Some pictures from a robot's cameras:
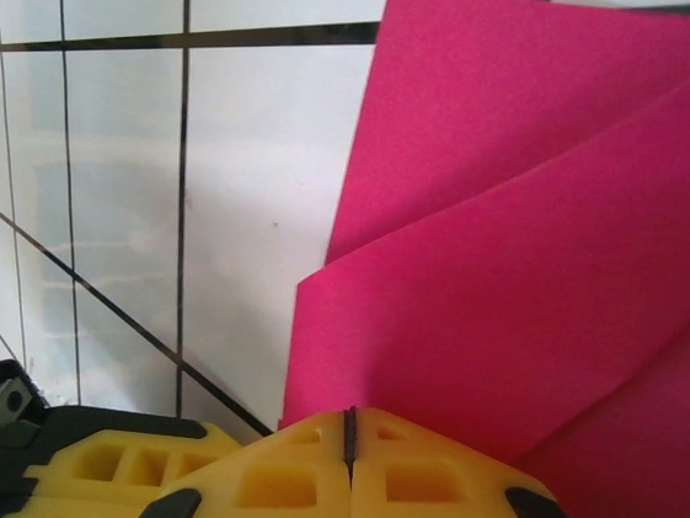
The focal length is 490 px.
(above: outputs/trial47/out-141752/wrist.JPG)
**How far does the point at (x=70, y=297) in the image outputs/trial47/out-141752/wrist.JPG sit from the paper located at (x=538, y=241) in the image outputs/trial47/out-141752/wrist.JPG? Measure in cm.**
Approx. 22.9 cm.

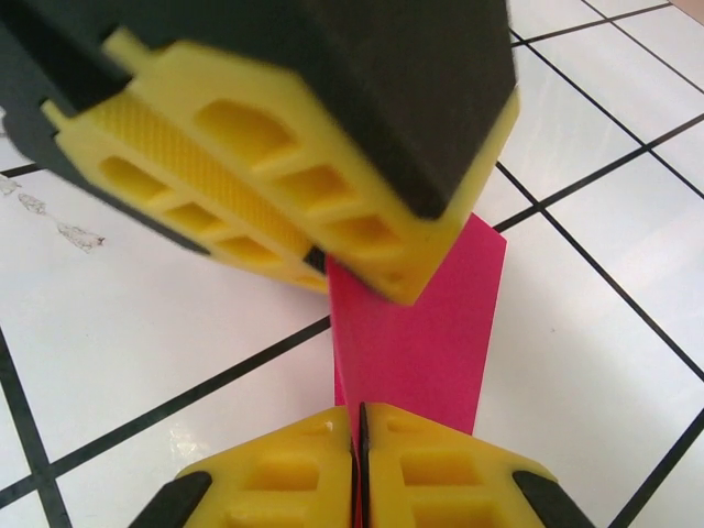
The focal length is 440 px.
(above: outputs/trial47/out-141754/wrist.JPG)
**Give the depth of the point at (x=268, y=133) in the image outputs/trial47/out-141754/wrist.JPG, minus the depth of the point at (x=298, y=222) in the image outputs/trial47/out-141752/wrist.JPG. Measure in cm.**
-6.0 cm.

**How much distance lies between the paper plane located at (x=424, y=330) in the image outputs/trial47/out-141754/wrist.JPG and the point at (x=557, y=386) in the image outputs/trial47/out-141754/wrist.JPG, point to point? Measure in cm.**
Approx. 5.5 cm.

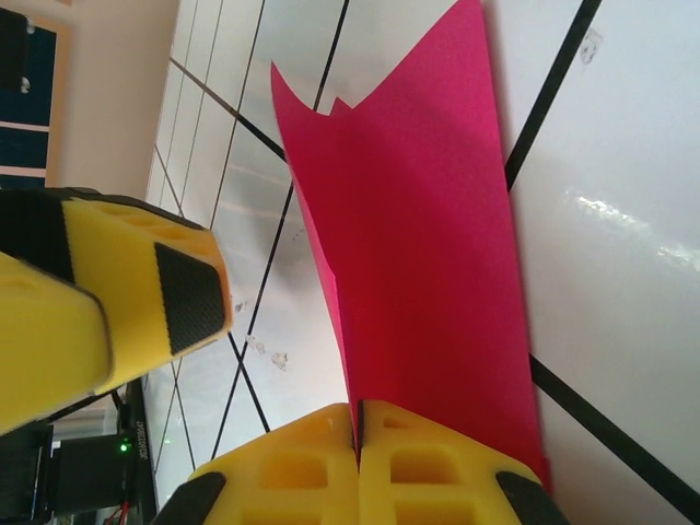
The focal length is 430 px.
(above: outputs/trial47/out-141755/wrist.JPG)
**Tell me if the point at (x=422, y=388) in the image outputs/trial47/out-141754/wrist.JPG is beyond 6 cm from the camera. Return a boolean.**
True

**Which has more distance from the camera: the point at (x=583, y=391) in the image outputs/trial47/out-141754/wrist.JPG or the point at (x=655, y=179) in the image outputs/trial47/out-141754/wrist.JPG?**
The point at (x=655, y=179) in the image outputs/trial47/out-141754/wrist.JPG.

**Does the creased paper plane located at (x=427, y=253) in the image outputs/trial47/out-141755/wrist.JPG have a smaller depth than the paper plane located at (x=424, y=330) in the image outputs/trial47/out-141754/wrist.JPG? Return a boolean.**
True

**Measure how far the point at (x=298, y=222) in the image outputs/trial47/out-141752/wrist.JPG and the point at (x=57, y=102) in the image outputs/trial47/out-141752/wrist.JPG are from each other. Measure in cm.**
Approx. 16.5 cm.

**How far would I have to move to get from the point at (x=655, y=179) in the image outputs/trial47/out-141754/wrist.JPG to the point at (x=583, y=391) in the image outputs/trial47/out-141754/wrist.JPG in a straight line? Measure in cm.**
Approx. 14.0 cm.

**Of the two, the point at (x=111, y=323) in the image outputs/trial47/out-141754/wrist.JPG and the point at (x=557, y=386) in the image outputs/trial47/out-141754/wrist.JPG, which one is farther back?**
The point at (x=557, y=386) in the image outputs/trial47/out-141754/wrist.JPG.

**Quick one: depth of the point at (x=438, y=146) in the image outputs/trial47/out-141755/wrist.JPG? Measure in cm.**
Approx. 10.3 cm.

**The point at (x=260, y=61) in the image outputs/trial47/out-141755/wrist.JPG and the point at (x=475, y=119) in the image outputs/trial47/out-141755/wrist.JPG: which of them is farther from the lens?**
The point at (x=260, y=61) in the image outputs/trial47/out-141755/wrist.JPG.

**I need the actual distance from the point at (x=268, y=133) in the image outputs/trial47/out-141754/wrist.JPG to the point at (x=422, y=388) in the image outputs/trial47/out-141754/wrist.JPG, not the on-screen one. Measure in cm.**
Approx. 9.8 cm.

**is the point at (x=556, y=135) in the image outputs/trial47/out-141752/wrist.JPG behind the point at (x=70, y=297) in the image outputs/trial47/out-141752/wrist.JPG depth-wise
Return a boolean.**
False

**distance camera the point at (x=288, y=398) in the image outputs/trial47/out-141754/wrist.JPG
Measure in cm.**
Approx. 12.9 cm.

